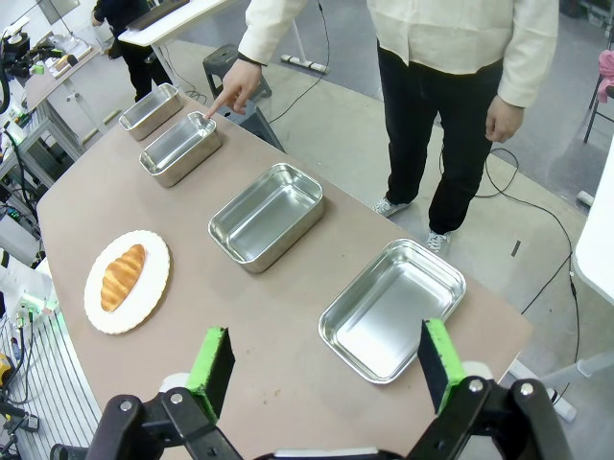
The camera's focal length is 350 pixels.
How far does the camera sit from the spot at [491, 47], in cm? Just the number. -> 56.8
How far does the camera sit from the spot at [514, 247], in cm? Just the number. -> 133.2
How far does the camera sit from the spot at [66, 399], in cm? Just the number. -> 65.7
